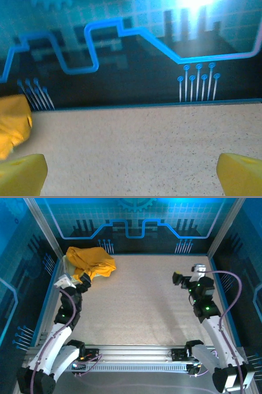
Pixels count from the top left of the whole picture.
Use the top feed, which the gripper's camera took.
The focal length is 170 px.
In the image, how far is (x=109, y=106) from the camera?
65.7cm

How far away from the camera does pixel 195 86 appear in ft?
1.865

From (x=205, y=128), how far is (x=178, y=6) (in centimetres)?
33.6

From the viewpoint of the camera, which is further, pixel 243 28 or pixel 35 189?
pixel 243 28

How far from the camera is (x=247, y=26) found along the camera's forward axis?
1.454ft

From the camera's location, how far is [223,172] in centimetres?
8.8

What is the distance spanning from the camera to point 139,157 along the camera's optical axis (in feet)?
1.466

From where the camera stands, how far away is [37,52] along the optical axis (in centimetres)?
56.1

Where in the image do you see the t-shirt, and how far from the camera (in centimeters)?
[5,123], 48.7 centimeters

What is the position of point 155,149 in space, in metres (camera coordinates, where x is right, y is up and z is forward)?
(0.066, -0.137, 0.461)

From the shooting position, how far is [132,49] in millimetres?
518

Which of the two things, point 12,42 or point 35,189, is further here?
point 12,42

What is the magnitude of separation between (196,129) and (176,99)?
0.490ft

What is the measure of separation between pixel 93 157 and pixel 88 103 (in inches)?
9.85

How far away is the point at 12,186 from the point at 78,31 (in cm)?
50.5

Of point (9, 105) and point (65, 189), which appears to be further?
point (9, 105)

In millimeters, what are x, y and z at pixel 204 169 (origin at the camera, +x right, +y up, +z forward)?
(169, -165, 395)

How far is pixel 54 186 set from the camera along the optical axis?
42.0cm
